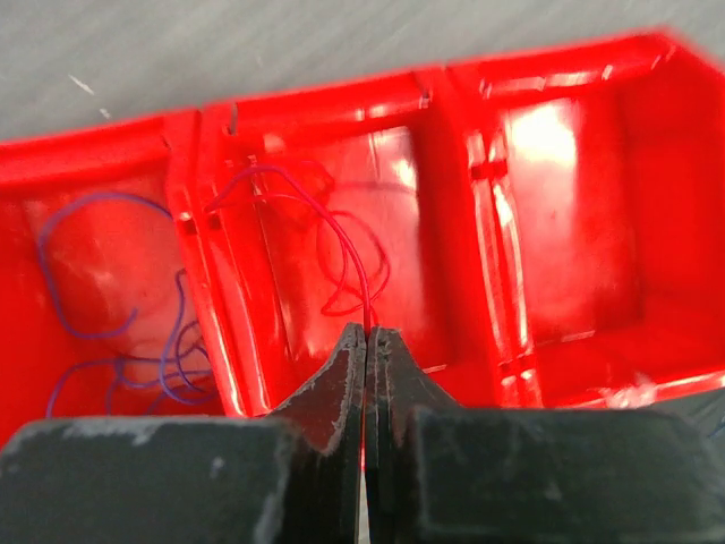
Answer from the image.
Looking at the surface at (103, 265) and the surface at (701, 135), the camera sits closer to the surface at (701, 135).
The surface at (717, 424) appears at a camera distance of 318 mm.
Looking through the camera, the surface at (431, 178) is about 272 mm away.
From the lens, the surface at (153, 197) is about 272 mm away.
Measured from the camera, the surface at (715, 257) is 228 mm away.
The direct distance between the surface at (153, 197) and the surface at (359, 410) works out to 230 mm.
